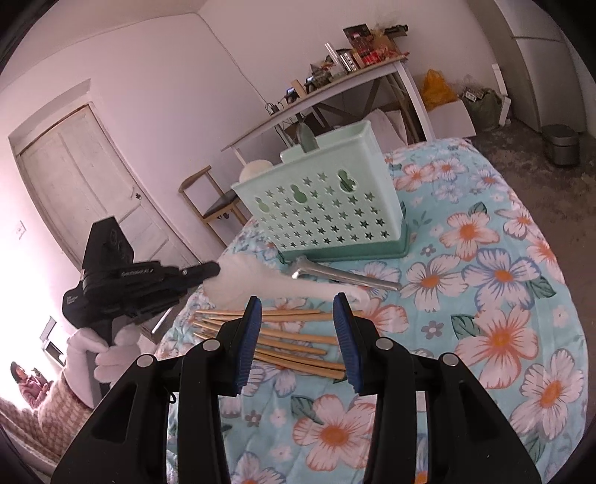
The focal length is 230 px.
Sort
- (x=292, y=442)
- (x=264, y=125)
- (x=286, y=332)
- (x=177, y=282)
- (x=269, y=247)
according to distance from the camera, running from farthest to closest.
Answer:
(x=264, y=125) → (x=269, y=247) → (x=286, y=332) → (x=177, y=282) → (x=292, y=442)

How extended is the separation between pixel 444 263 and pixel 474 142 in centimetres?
166.0

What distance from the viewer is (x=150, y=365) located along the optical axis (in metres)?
0.061

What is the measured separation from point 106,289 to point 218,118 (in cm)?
221.2

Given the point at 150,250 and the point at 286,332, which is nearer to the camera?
the point at 286,332

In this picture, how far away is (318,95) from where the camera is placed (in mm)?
884

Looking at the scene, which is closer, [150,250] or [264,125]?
[264,125]

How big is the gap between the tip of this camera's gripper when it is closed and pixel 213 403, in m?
0.082

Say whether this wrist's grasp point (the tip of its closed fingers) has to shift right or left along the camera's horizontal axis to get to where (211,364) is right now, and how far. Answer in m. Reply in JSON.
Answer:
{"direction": "left", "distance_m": 0.030}

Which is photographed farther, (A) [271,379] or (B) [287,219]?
(B) [287,219]

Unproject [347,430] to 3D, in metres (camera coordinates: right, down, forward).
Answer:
(0.038, 0.132, 0.121)

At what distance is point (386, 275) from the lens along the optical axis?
221mm

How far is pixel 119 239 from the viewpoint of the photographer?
8.22 inches

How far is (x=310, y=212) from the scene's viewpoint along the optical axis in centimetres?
25.5

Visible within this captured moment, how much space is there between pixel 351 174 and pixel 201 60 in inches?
104.23

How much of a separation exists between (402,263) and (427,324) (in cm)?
8.1

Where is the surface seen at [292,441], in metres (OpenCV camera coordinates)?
(-0.002, 0.152, 0.130)

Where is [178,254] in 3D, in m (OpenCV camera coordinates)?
(-0.994, 0.076, 1.784)

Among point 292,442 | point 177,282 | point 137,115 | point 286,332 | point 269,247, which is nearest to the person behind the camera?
point 292,442

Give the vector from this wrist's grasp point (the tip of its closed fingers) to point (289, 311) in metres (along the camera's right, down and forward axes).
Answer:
(-0.007, 0.037, 0.121)

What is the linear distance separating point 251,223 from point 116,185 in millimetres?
1597

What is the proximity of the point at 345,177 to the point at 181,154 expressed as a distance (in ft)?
6.123

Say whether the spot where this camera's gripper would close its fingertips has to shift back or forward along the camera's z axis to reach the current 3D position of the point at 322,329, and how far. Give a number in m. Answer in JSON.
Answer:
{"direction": "forward", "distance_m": 0.081}

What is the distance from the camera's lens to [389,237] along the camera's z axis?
0.229m

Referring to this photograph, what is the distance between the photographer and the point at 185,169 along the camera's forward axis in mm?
1653

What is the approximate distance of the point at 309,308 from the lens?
0.792 ft

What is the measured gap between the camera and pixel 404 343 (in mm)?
154
